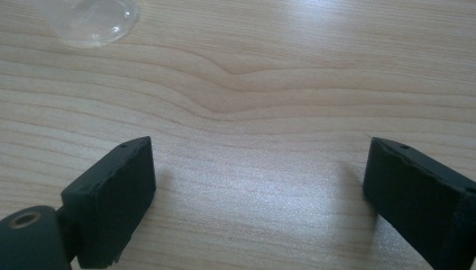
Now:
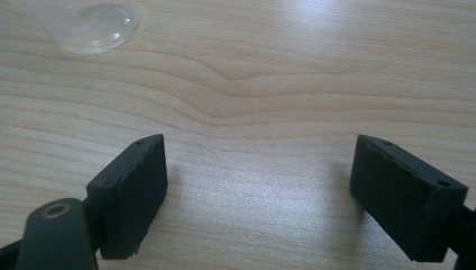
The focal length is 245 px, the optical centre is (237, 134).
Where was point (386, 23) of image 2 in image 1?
[391, 16]
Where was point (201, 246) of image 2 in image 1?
[203, 243]
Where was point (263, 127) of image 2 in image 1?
[266, 123]
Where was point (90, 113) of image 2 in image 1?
[90, 107]
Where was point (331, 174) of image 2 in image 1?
[335, 171]
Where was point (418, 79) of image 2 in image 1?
[423, 74]
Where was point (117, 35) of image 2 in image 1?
[117, 28]
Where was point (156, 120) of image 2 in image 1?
[157, 115]
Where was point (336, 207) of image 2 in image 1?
[340, 204]
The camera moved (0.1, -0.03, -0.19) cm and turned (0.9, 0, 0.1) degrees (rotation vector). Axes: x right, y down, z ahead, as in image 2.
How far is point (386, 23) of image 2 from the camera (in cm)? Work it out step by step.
In image 1: (391, 16)
Lens distortion: small
Corrected for the turn = (391, 16) rotated by (-0.9, 0, -0.1) degrees = (390, 20)
Disparity in x = 390 - 386 = 4 px, too small to triangulate
Estimated depth ≈ 15.3 cm
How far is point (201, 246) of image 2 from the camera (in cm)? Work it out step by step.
In image 1: (203, 243)
Lens distortion: small
Corrected for the turn = (203, 243) rotated by (-0.9, 0, -0.1) degrees = (203, 248)
Disparity in x = 203 - 201 = 2 px, too small to triangulate
Estimated depth ≈ 9.2 cm
